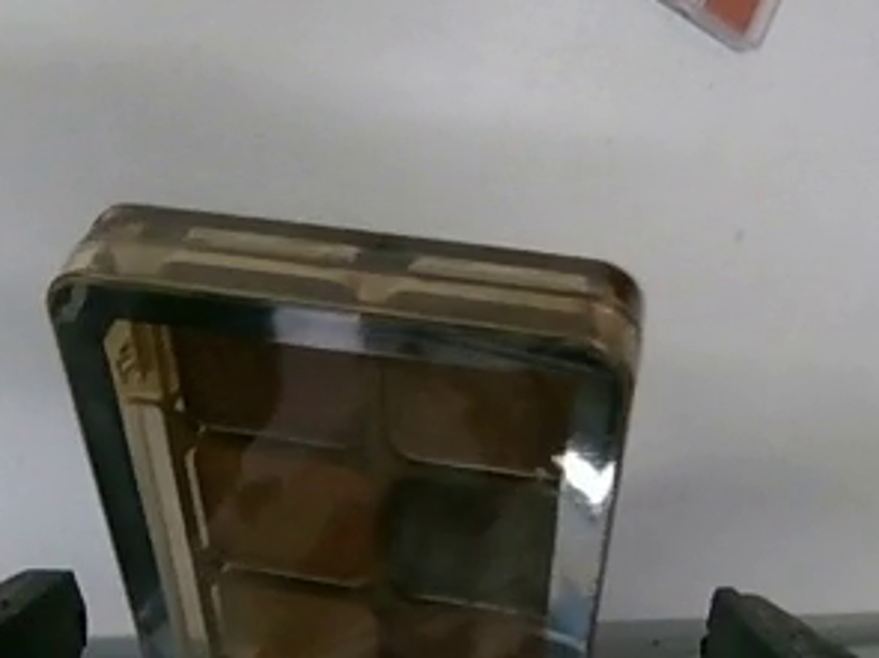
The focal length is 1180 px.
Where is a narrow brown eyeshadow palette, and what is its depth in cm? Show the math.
Location: (344, 558)
Edge pixels: (119, 567), (593, 624)
Apparent size = √((593 − 119)² + (624 − 567)²) = 477 px
Physical size ≈ 5.5 cm
Depth = focal length × physical size / apparent size = 1180 × 5.5 / 477 = 13.6 cm
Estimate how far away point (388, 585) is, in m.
0.13
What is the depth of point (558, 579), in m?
0.12
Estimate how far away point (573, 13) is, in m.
0.33
